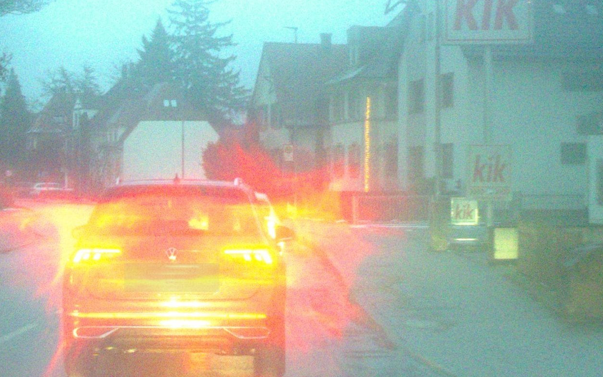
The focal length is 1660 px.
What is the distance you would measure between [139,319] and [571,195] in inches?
2098

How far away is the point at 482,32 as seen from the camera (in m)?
36.3

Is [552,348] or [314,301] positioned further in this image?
[552,348]

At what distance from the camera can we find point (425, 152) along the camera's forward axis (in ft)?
236

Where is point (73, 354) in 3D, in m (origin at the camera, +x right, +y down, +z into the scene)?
(-1.72, 1.24, 12.43)

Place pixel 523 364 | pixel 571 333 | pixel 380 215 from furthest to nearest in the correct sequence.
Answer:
pixel 380 215
pixel 571 333
pixel 523 364

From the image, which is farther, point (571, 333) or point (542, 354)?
point (571, 333)

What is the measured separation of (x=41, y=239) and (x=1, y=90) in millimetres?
24073

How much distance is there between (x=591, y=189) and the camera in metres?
64.5

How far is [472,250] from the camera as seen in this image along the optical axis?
36.6m

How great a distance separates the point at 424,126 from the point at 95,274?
2358 inches

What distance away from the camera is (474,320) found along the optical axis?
18111mm

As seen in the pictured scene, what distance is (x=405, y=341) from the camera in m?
16.9

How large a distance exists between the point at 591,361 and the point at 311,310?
10.5 ft

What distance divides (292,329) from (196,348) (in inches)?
29.3

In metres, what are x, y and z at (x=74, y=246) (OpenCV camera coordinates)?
(-1.71, 0.43, 12.45)

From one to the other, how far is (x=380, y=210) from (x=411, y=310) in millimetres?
43331

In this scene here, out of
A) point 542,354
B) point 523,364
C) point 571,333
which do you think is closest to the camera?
point 523,364

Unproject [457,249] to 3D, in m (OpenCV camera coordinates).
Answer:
(3.45, 1.32, 36.55)

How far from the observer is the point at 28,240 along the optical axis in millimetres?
12437

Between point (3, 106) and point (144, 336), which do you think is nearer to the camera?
point (144, 336)

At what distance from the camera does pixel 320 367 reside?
40.8ft

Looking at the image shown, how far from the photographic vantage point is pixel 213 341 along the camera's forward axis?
1240 cm
